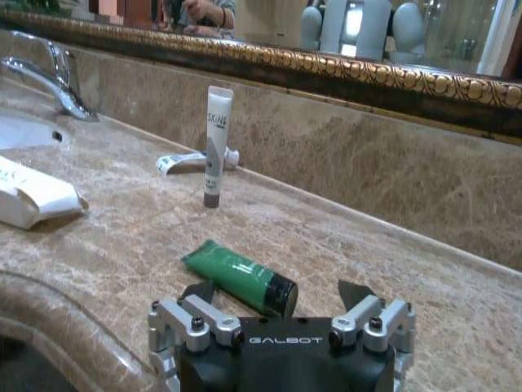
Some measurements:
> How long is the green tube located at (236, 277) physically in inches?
approximately 4 inches
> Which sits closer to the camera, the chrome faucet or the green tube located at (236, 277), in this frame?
the green tube
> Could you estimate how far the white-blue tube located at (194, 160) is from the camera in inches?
approximately 18 inches
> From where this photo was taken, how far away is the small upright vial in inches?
approximately 13 inches
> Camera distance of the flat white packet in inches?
approximately 9 inches
